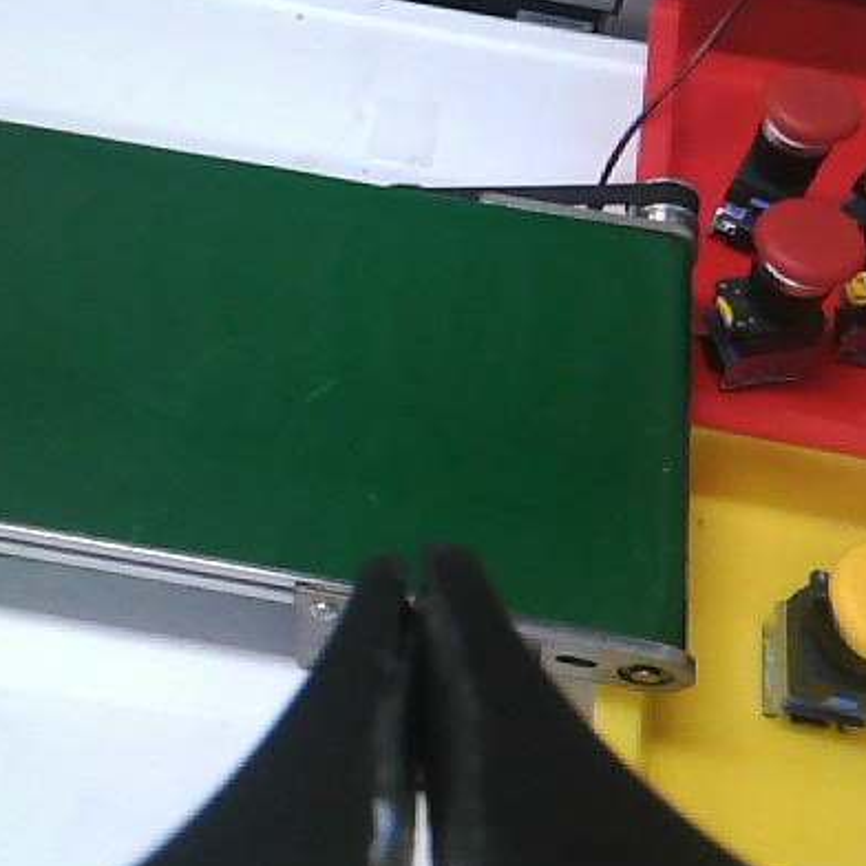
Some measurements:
Planning a pinch grasp on the red button at (809, 246): how wide is it? Give it in centimetres. In reality, the red button at (809, 246) is 3.6 cm wide.
Give me the range from the camera to the red button at (809, 246). Give it in centimetres. From where the picture was taken, the red button at (809, 246) is about 37.2 cm away.
